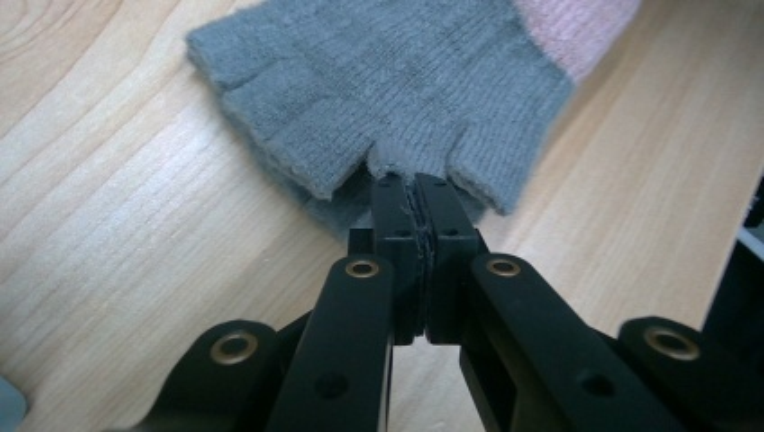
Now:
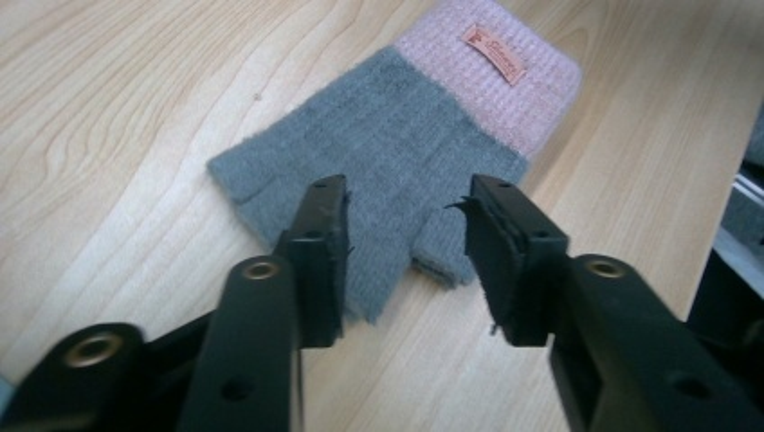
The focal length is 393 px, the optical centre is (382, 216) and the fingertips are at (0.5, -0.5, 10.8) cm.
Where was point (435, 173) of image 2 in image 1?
[474, 80]
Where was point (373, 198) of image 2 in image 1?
[403, 95]
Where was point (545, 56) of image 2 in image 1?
out of view
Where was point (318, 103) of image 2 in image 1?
out of view
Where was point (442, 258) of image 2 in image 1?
[483, 178]
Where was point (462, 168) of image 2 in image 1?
[501, 80]
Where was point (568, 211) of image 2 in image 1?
[600, 155]
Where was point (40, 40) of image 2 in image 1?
out of view
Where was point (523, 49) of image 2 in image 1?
out of view
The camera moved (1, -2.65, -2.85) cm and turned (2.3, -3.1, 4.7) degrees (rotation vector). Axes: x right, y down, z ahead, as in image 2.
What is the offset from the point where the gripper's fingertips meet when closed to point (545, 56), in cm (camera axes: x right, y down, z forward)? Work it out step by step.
In image 1: out of view, so can't triangulate
Depth by eye ~ 18.3 cm
Right of the camera = (x - centre x) * depth / focal length = (545 - 382) * 18.3 / 393 = 7.6 cm
Down from the camera = (y - centre y) * depth / focal length = (56 - 216) * 18.3 / 393 = -7.5 cm
Offset = (right, down, depth) - fingertips = (7.6, -7.5, 18.3) - (0.5, -0.5, 10.8) = (7.1, -7.0, 7.5) cm
Between the fingers? no
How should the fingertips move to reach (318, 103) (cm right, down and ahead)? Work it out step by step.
In image 1: out of view, so can't triangulate
Depth by eye ~ 18.3 cm
Right of the camera = (x - centre x) * depth / focal length = (318 - 382) * 18.3 / 393 = -3.0 cm
Down from the camera = (y - centre y) * depth / focal length = (103 - 216) * 18.3 / 393 = -5.3 cm
Offset = (right, down, depth) - fingertips = (-3.0, -5.3, 18.3) - (0.5, -0.5, 10.8) = (-3.5, -4.8, 7.5) cm
Between the fingers? no
